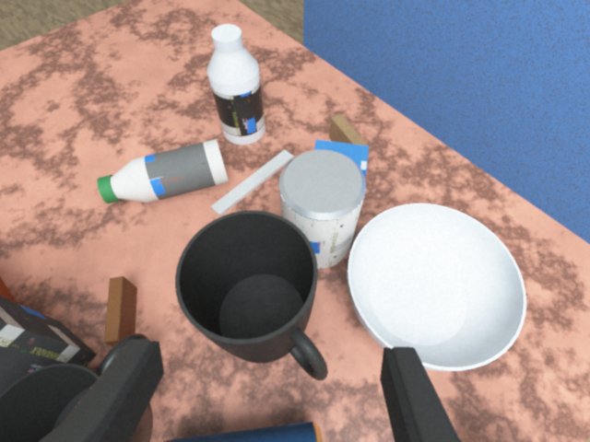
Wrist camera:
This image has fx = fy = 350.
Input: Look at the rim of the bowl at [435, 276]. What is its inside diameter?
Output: 14.8 centimetres
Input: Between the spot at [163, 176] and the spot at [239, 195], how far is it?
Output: 8.5 centimetres
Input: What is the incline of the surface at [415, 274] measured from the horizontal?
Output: 0 degrees
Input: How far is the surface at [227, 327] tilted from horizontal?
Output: 0 degrees
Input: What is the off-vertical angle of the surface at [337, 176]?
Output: 90 degrees
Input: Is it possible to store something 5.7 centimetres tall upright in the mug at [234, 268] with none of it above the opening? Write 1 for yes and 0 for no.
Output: 1
